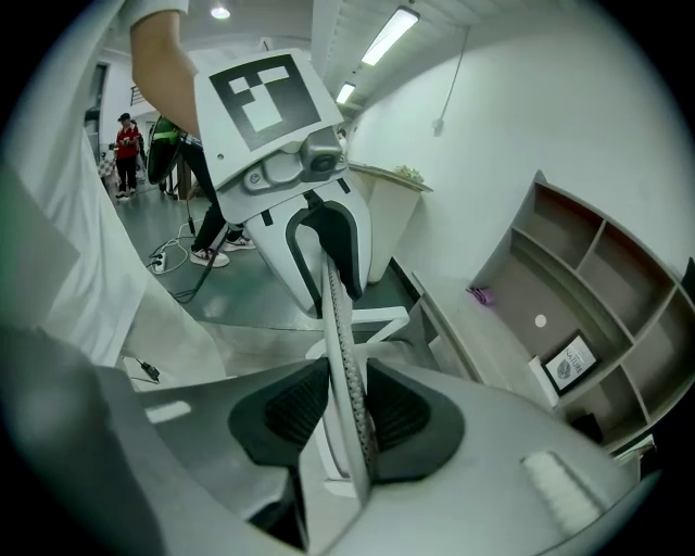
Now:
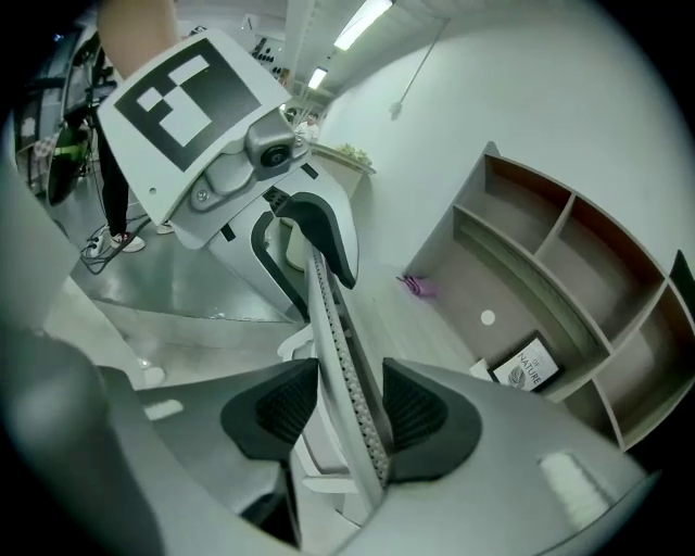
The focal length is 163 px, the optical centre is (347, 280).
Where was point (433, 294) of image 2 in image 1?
[495, 303]
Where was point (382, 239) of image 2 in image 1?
[440, 252]
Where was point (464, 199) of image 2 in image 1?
[519, 221]
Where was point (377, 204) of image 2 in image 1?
[431, 219]
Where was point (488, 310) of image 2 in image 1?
[540, 314]
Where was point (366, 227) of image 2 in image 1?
[421, 241]
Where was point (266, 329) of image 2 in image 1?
hidden
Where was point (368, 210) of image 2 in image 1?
[422, 224]
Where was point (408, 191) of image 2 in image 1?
[463, 208]
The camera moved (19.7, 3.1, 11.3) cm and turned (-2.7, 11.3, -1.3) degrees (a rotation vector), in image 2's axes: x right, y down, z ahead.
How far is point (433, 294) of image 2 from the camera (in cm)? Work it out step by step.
In image 1: (495, 303)
Lens distortion: too large to triangulate
Estimated depth ≈ 61.9 cm
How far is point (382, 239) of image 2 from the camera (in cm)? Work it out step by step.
In image 1: (440, 252)
Lens distortion: too large to triangulate
Estimated depth ≈ 95.4 cm
